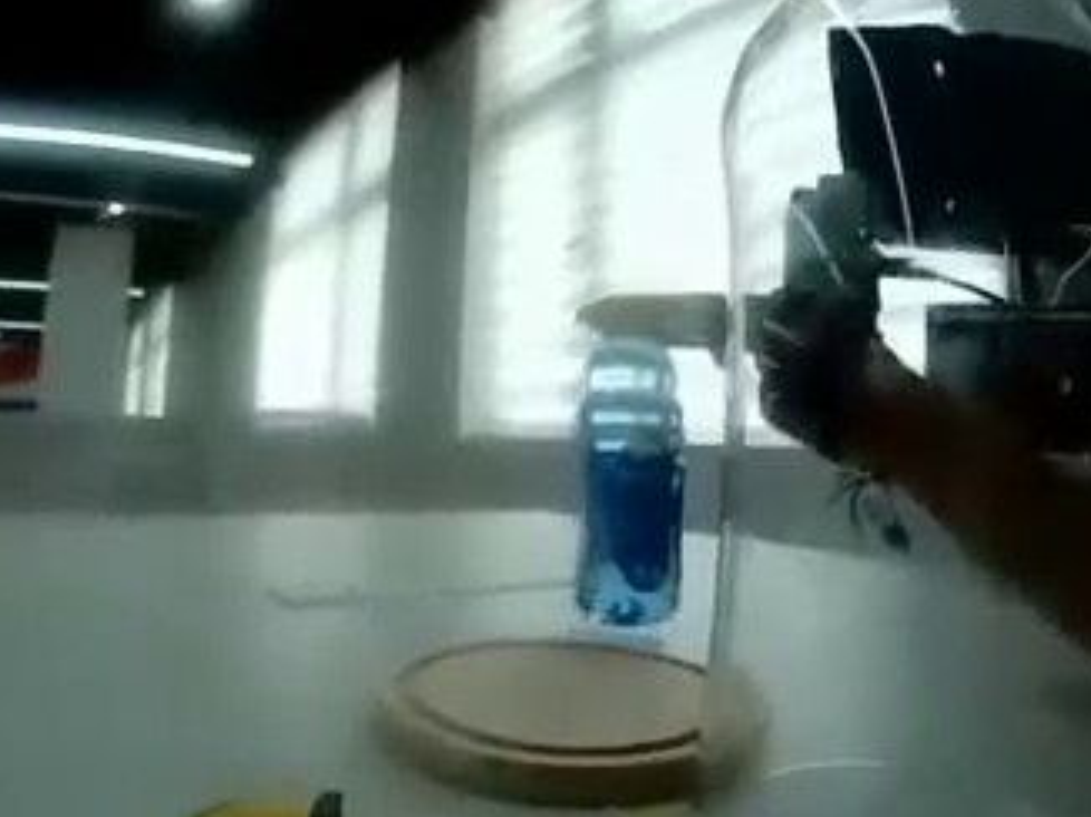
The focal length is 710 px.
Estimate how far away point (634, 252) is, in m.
1.952
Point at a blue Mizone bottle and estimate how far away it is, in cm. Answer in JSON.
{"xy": [630, 493], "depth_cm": 45.1}
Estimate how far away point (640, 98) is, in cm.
189.7
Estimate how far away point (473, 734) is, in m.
0.259
